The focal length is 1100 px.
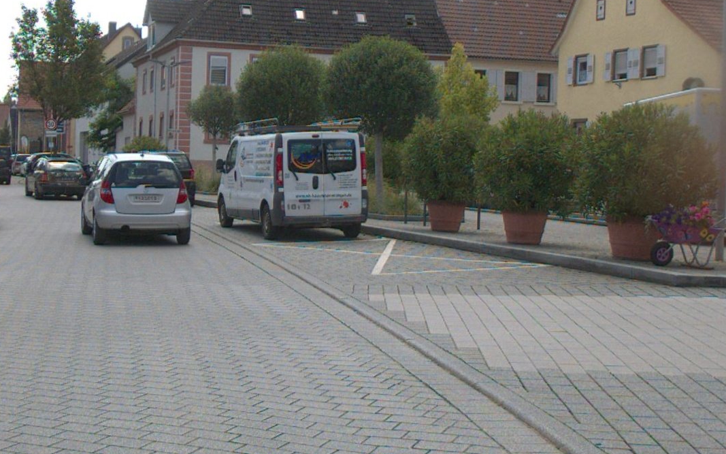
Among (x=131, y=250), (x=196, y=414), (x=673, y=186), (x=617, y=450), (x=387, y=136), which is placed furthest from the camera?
(x=387, y=136)

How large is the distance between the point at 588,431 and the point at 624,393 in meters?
1.35

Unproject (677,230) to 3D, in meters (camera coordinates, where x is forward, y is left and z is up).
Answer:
(14.72, -4.07, -0.03)

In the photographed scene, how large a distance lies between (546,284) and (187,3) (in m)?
53.1

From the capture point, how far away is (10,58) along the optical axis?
5668 centimetres

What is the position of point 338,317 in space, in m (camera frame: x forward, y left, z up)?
(11.49, 0.26, -0.89)

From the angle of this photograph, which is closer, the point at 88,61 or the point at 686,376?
the point at 686,376

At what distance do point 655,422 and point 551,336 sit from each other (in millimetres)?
3119

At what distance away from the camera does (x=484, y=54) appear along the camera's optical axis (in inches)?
2366

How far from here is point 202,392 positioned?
7624 millimetres

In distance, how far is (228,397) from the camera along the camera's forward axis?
24.7 ft

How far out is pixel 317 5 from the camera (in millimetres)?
59688

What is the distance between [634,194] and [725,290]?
2.09m

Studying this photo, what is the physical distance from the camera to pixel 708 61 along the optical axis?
4444 cm

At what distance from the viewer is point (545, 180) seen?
1822cm

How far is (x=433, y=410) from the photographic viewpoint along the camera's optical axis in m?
7.28

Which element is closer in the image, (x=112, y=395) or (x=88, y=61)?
(x=112, y=395)

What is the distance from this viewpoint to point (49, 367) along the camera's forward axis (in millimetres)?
8454

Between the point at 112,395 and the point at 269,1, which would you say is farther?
the point at 269,1

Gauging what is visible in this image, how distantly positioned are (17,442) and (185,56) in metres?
50.9

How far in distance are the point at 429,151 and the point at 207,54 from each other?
36.7m

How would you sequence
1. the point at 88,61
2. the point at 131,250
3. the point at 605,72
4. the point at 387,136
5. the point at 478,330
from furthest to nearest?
the point at 88,61 > the point at 605,72 > the point at 387,136 > the point at 131,250 > the point at 478,330

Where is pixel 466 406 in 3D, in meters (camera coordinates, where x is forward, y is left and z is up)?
(7.41, -0.68, -1.13)
